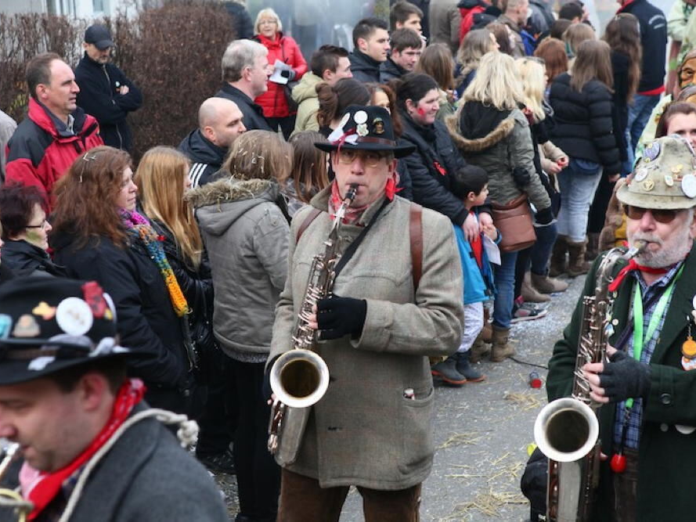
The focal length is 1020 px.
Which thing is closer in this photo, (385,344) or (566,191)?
(385,344)

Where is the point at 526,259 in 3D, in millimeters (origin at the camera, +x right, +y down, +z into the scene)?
(1476, -13, 8423)

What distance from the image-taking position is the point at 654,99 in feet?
41.5

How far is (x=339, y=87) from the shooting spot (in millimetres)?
7109

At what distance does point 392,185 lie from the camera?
13.9 ft

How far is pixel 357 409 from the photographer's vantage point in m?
4.01

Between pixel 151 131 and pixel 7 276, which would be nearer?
pixel 7 276

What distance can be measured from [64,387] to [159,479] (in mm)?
286

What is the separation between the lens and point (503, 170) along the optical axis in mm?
7956

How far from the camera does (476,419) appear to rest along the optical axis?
6.83 meters

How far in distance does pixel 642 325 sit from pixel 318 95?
4252 mm

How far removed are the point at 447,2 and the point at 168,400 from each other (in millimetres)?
9655

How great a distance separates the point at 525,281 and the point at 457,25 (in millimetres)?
4972

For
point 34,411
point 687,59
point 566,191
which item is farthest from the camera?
point 566,191

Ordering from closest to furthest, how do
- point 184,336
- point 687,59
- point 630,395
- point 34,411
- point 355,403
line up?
point 34,411 → point 630,395 → point 355,403 → point 184,336 → point 687,59

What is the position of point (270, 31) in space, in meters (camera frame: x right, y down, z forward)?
(-0.85, -2.50, 11.09)

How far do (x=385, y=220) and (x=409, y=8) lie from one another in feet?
24.8

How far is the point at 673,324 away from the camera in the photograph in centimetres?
348

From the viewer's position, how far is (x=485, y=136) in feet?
25.6

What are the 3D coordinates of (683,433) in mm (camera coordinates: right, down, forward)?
(1139, 584, 3456)

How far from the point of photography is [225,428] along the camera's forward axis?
621 cm

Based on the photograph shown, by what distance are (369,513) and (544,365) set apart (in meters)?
3.83

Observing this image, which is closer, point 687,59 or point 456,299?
point 456,299
